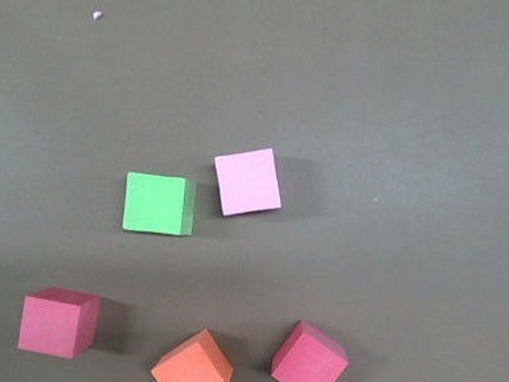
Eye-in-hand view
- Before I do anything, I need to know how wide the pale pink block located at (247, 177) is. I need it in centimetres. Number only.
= 5.8
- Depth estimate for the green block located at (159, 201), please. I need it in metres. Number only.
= 0.515
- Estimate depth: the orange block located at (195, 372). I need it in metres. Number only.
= 0.541
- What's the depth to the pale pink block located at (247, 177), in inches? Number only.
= 20.1
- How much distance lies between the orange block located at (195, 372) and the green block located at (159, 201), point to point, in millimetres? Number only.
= 182
